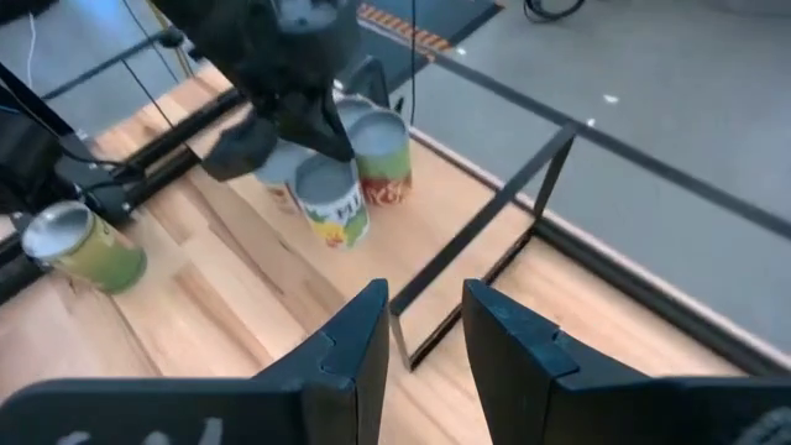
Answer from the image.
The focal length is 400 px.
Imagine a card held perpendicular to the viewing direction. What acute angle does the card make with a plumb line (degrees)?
58

